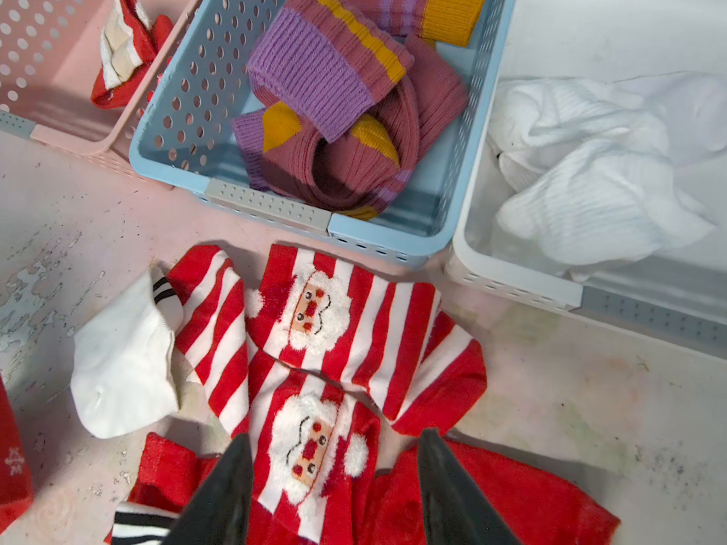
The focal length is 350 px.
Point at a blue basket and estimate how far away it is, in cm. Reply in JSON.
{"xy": [186, 152], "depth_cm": 27.2}
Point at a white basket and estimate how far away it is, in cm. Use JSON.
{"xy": [633, 4], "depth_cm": 30.1}
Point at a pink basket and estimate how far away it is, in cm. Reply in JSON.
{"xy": [10, 64], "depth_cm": 33.0}
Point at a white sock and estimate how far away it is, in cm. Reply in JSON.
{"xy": [124, 393], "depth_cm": 24.9}
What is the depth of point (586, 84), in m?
0.26
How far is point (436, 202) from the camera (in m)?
0.28
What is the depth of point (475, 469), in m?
0.22
